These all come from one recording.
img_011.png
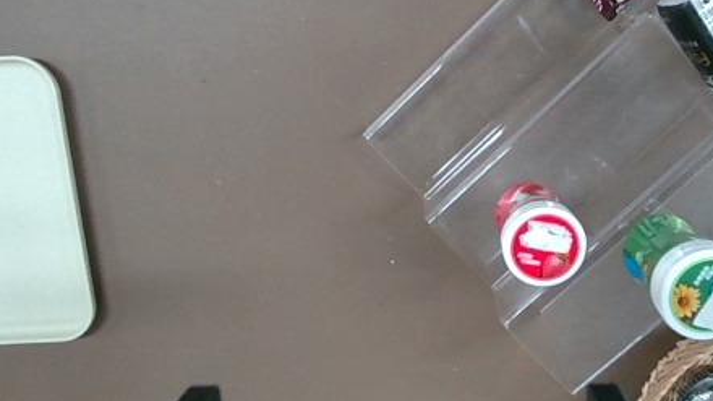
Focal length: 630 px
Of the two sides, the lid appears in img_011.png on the right.
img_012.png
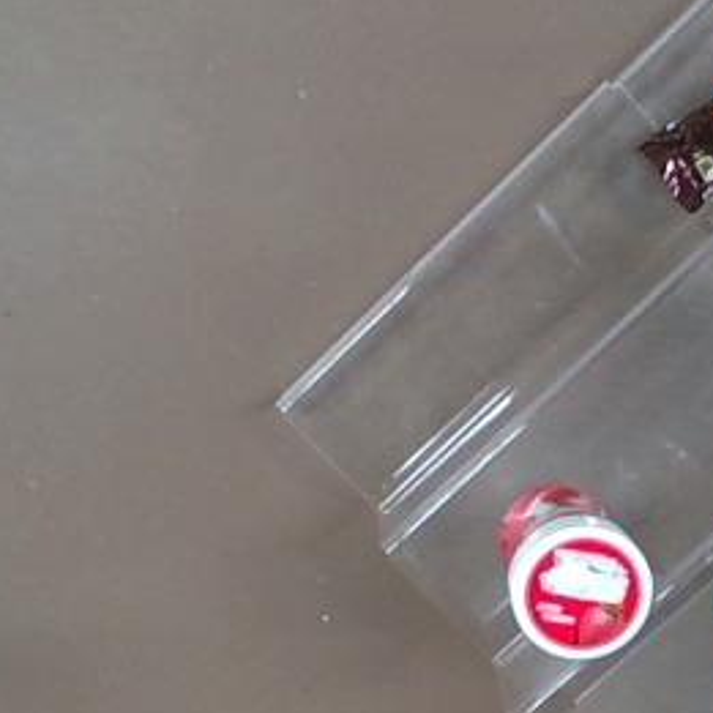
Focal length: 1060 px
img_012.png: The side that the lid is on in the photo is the right.
